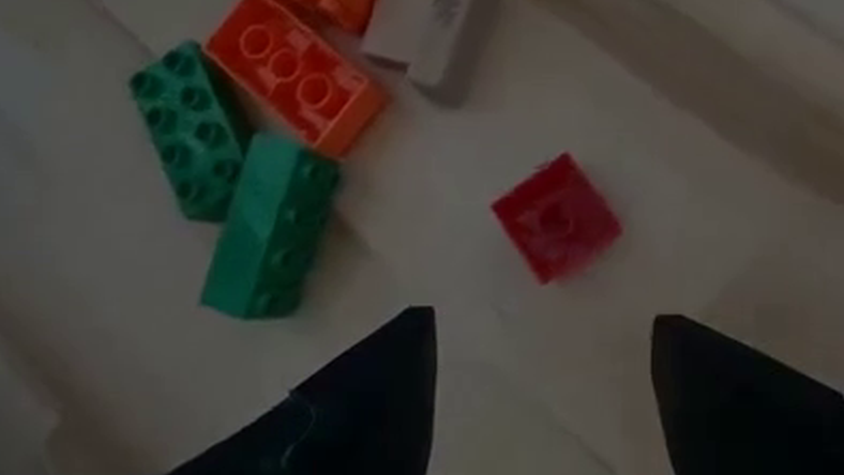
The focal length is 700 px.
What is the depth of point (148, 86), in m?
0.269
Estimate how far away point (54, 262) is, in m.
0.294
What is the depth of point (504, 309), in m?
0.250
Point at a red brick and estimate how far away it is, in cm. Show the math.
Pixel: (558, 217)
Edges: (529, 177), (587, 264)
Size in the image = √((587 - 529)² + (264 - 177)²) = 105 px
Actual size ≈ 3.4 cm
Depth = focal length · actual size / size in the image = 700 · 3.4 / 105 = 22.7 cm
